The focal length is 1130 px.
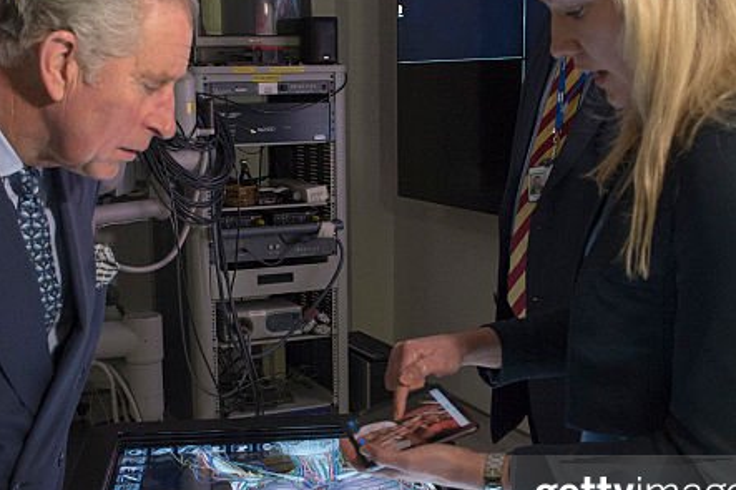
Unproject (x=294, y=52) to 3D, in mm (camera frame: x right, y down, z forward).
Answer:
(-279, -725, 4352)

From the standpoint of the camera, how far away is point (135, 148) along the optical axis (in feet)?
4.73

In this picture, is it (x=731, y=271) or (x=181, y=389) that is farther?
(x=181, y=389)

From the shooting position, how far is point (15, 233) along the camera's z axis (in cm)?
131

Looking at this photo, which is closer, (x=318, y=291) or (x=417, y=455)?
(x=417, y=455)

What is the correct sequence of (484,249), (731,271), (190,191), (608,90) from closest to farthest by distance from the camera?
(731,271) → (608,90) → (190,191) → (484,249)

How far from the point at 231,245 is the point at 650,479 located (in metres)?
3.11

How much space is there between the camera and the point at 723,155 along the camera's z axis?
1.10 meters

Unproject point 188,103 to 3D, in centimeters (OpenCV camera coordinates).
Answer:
(-61, -48, 390)

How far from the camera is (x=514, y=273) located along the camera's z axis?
2.40 metres

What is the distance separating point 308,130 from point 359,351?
100 cm

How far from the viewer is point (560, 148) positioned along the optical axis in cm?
186

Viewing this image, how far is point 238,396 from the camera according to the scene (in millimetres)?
4449

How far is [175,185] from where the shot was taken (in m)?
4.02

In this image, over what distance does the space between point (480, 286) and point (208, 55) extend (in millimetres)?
1560

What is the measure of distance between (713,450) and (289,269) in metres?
3.26

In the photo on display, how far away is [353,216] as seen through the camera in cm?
580

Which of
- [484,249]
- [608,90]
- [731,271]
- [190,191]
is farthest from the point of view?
[484,249]

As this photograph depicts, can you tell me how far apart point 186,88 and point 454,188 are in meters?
1.35

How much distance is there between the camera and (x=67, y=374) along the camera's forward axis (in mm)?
1361

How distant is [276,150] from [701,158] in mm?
3830

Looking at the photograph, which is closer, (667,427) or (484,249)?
(667,427)

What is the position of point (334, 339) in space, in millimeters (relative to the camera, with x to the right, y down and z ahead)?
(-133, 379, 4478)
